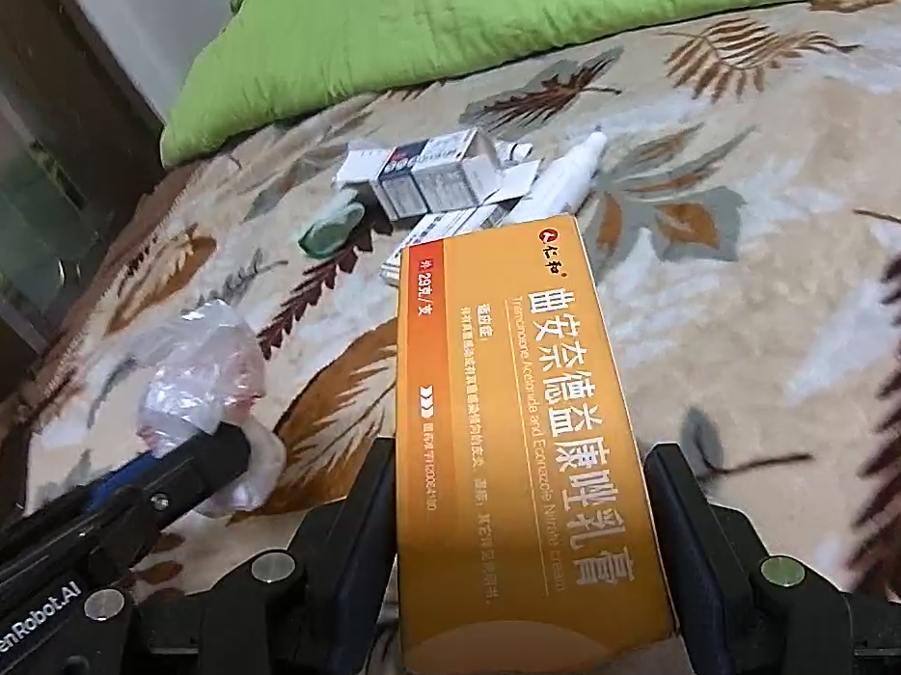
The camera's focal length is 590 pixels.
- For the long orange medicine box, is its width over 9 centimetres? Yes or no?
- no
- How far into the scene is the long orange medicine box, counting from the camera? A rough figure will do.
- 9 centimetres
